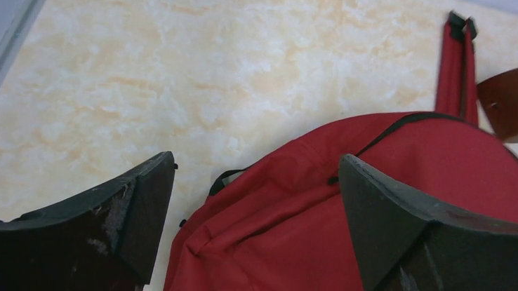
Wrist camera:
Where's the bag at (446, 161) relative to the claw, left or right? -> Confirmed: right.
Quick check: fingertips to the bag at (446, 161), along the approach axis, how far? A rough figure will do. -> 105 mm forward.
